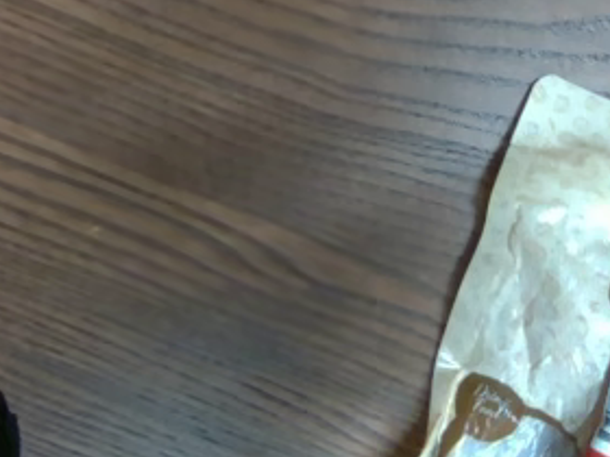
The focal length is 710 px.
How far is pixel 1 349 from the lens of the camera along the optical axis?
25.4 cm

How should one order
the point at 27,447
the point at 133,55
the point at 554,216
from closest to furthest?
the point at 554,216 → the point at 133,55 → the point at 27,447

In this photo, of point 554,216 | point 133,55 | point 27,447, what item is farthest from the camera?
point 27,447

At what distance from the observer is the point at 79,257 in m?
0.25

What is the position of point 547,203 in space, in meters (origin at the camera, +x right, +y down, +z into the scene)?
(0.076, -0.008, 0.214)

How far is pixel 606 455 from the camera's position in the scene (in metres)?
0.20

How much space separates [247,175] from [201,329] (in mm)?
55

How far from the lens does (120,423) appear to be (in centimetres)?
25.4

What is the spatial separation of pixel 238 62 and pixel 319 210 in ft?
0.18

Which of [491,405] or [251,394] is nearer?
[491,405]

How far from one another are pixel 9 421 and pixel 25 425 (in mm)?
171

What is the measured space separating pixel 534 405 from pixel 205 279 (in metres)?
0.12

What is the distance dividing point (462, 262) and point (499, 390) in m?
0.04

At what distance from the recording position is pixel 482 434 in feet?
0.75

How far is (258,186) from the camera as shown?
0.24 metres

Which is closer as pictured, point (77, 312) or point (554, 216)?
point (554, 216)

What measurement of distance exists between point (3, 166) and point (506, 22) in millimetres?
173

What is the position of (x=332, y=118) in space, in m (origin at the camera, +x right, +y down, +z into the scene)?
(0.009, -0.036, 0.232)

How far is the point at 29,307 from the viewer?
0.25m

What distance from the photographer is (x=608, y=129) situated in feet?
0.72

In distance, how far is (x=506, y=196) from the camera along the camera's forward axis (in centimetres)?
22.5

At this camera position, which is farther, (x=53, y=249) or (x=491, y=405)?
(x=53, y=249)

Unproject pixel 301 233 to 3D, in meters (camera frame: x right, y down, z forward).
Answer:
(0.000, 0.001, 0.239)
